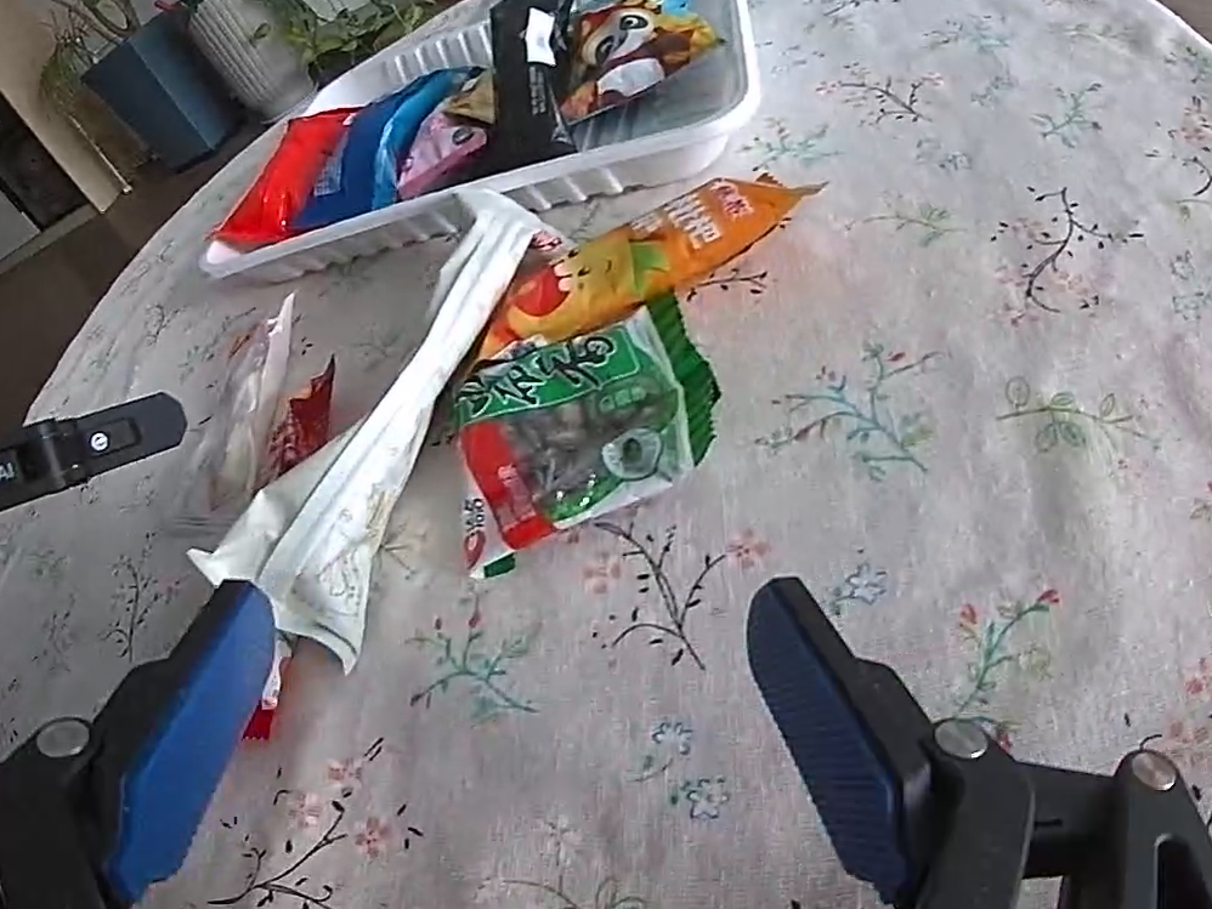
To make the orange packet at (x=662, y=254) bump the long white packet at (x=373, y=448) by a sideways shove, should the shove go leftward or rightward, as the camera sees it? Leftward.
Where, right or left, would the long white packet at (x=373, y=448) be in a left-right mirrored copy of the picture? Right.
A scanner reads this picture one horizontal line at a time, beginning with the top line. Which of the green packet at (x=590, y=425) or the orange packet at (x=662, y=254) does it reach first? The orange packet.
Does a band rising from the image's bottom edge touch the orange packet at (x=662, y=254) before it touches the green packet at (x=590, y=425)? No.
